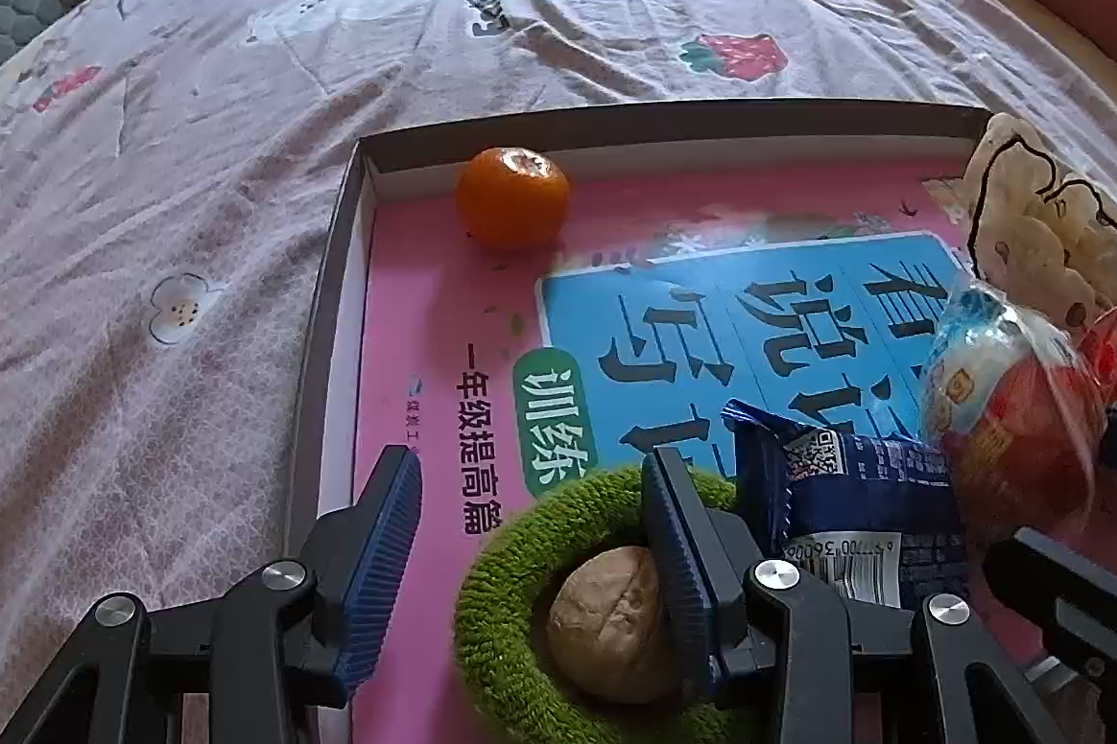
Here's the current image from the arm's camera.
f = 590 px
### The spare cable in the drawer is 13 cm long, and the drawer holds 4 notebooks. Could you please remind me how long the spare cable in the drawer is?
The spare cable is 13 cm long.

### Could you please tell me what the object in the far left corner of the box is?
It is an orange tangerine.

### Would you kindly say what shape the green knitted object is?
It is shaped like a round ring with a hole in the middle.

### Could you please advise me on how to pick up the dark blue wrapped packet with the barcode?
Please grip it gently across its sides so that the wrapper doesn't tear and the contents aren't crushed.

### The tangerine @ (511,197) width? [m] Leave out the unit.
0.039

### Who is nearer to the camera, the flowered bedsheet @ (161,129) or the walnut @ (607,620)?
walnut

